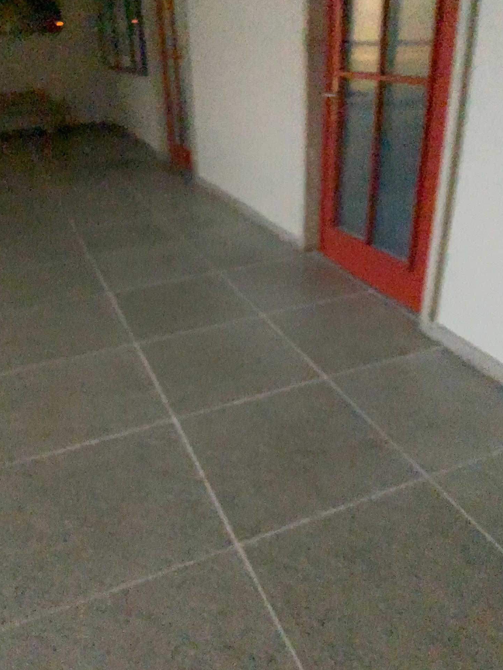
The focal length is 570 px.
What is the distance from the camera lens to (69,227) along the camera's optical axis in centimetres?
448

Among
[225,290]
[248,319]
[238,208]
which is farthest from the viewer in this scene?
[238,208]

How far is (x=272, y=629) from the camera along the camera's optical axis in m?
1.44

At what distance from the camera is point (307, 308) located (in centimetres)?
309

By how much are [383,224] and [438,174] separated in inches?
35.4

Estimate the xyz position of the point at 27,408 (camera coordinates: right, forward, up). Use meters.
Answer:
(-0.92, 2.33, -0.30)

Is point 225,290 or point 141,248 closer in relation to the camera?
point 225,290

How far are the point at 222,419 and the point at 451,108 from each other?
1.61m

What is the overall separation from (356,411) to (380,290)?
3.75ft

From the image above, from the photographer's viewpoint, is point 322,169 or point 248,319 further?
point 322,169

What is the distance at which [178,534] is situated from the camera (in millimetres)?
1730

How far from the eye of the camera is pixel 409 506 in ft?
5.93

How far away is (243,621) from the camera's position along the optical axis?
1466mm

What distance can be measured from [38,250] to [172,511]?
2.82 metres

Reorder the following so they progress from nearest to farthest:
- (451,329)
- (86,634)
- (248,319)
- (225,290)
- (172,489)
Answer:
(86,634) → (172,489) → (451,329) → (248,319) → (225,290)

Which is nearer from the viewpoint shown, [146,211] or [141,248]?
[141,248]

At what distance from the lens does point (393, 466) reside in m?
1.96

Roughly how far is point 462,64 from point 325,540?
1.91 m

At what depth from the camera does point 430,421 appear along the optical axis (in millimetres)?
2182

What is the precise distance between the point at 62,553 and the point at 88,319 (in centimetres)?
157

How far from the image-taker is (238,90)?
14.3ft

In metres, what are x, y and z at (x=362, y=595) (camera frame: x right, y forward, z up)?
(0.30, 1.53, -0.70)

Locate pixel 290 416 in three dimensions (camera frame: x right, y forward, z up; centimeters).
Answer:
(16, 224, -32)
